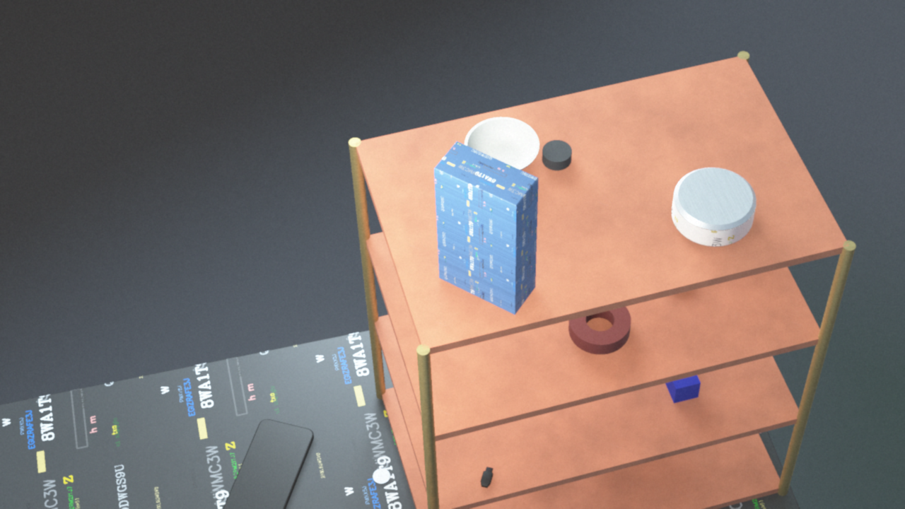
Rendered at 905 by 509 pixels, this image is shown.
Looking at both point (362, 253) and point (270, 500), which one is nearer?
point (362, 253)

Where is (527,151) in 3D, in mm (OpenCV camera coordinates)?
(81, -111, 1761)

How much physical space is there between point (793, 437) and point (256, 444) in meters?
0.690

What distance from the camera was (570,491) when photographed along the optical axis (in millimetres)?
2075

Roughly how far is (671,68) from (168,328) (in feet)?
4.192

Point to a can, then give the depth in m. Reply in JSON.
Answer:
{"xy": [713, 206], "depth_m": 1.673}

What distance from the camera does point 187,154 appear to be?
355.4 cm

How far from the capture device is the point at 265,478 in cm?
210.0

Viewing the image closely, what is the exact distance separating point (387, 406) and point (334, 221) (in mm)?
1304

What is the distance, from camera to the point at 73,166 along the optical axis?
11.613 feet

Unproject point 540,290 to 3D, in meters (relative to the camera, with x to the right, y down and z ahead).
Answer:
(0.090, 0.036, 1.656)

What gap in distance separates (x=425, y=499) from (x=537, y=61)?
1.812 m

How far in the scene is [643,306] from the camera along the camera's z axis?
6.051ft

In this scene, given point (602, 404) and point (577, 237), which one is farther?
point (602, 404)

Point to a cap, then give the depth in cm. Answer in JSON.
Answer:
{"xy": [556, 155], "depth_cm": 174.9}

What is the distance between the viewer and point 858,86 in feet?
11.919

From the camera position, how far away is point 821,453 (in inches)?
120.18

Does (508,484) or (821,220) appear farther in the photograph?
(508,484)

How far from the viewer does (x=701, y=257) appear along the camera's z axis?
1.677 metres
